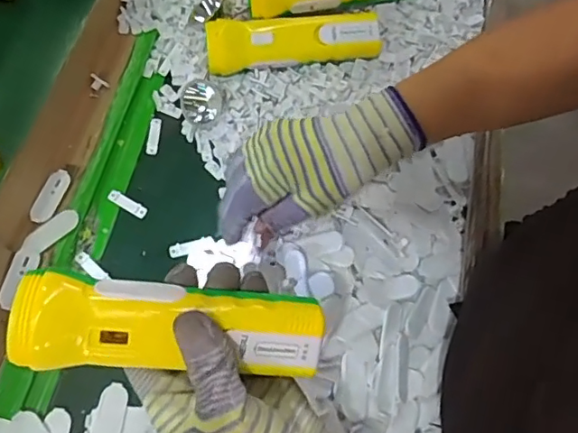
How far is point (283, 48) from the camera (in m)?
0.491
